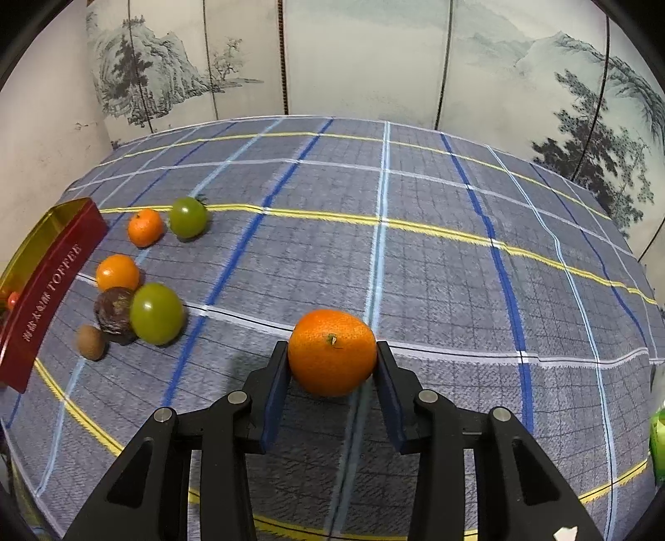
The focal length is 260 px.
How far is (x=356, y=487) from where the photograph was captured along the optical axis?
0.299 feet

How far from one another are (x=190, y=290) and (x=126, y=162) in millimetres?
484

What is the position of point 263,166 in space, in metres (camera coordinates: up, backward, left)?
(0.141, -0.281, 0.081)

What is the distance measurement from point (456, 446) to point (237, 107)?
116.9 centimetres

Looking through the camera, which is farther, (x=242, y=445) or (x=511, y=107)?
(x=511, y=107)

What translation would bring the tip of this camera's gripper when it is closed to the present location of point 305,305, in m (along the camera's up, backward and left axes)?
(0.022, -0.028, 0.016)

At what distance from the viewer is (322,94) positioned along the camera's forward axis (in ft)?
2.142

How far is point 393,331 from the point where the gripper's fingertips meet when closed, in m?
0.040

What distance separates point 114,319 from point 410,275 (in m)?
0.204

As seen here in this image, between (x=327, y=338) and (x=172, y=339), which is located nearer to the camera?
(x=327, y=338)

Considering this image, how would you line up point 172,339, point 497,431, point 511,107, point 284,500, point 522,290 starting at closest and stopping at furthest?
point 497,431 < point 284,500 < point 172,339 < point 522,290 < point 511,107

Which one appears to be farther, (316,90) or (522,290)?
(316,90)

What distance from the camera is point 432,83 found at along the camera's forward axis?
0.540 m

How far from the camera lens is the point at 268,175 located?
0.265 meters

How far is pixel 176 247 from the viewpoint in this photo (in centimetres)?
19.4

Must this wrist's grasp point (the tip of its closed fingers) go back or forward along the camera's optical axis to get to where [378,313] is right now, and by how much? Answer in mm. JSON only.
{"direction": "forward", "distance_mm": 24}

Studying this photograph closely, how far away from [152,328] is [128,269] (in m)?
0.068

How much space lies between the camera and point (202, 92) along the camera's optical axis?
2.750ft

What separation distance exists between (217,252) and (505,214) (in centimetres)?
29.0

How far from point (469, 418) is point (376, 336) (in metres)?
0.081

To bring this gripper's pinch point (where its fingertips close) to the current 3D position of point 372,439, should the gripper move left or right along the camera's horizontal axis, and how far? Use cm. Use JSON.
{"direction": "right", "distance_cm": 2.0}

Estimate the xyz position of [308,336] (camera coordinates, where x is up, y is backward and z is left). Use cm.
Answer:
(-2.2, -10.3, 0.9)

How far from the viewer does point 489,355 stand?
5.14 inches

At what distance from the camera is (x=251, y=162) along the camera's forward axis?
29.2 cm

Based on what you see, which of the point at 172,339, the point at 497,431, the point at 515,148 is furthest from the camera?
the point at 515,148

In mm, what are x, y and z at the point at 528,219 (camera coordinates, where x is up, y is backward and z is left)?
(73, -226, -231)

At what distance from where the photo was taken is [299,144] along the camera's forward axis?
326mm
